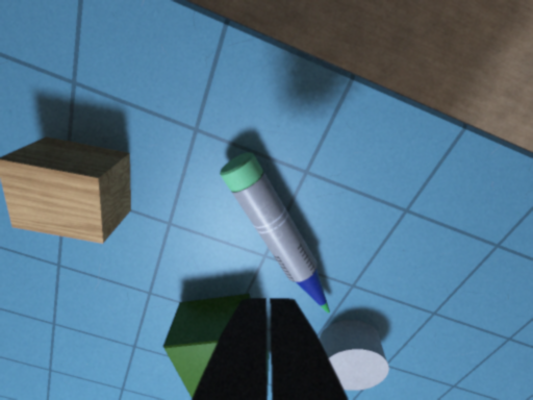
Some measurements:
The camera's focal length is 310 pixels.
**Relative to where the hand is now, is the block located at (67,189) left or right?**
Left

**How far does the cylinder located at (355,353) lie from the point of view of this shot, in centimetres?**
19 centimetres

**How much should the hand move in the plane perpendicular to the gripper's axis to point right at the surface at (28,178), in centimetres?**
Left 10 centimetres, up 2 centimetres

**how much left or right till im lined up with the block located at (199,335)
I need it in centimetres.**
Left 4 centimetres

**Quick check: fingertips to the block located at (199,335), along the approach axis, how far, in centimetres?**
4 centimetres

